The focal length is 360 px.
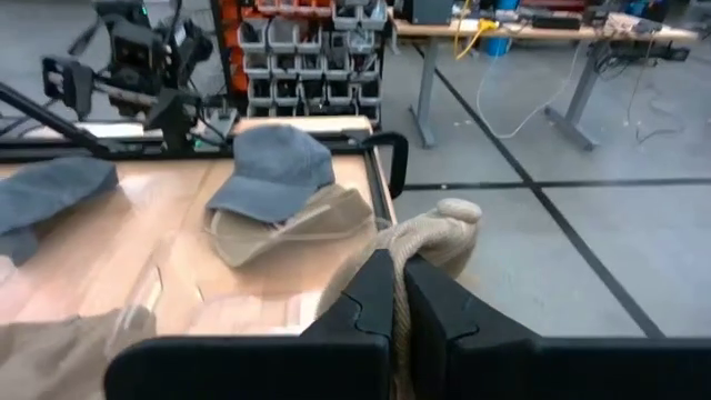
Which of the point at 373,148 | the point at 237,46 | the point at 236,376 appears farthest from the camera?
the point at 237,46

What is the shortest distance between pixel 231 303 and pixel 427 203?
5.545 ft

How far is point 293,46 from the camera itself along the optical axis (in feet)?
6.977

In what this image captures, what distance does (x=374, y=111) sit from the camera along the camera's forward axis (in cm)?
239.7

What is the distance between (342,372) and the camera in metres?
0.034

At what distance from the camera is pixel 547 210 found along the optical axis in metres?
2.006

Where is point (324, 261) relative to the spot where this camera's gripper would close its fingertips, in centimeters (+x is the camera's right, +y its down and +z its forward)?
(-5.5, 6.3, 38.6)

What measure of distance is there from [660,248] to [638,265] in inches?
8.52

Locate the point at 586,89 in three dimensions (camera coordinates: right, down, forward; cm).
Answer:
(168.8, -83.1, 262.1)

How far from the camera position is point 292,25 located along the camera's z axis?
6.926ft

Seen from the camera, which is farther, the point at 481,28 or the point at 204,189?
the point at 481,28

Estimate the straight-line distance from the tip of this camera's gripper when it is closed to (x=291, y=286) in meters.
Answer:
0.375

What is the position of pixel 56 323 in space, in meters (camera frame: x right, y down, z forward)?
(-0.345, 0.139, 0.407)

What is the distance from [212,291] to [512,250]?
1.611 meters

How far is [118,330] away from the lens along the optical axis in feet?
1.278

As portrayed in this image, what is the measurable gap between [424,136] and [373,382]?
2630 mm

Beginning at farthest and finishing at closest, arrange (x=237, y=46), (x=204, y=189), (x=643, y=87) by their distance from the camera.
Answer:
(x=643, y=87) > (x=237, y=46) > (x=204, y=189)

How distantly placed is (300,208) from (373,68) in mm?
1875

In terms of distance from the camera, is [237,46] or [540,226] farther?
[237,46]

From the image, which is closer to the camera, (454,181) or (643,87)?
(454,181)

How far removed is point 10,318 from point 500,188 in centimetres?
217.6

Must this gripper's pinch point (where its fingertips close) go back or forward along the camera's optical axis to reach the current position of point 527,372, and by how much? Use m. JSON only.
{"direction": "back", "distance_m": 0.073}

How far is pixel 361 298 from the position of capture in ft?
0.236

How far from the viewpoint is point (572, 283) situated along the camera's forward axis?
62.35 inches

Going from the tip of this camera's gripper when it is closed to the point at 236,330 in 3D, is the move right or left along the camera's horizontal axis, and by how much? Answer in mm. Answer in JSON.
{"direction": "left", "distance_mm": 148}

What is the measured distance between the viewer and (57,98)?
462 mm

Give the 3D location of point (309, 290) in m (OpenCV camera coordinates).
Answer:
(-0.060, 0.112, 0.455)
